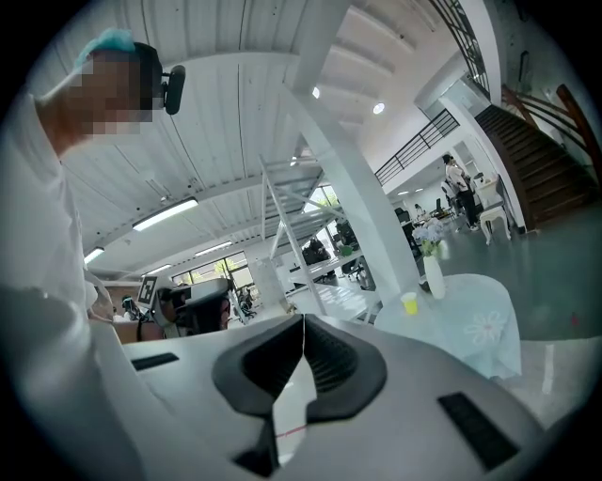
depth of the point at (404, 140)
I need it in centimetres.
397.4 cm, roughly.

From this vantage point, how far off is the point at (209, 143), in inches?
Approximately 52.5 in.

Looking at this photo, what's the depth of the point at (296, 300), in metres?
The camera is 1.957 m from the point at (296, 300).

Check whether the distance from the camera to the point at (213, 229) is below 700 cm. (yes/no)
yes

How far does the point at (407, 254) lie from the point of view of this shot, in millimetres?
I'd estimate 816 mm.

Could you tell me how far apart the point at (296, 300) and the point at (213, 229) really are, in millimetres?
roughly 2969 mm

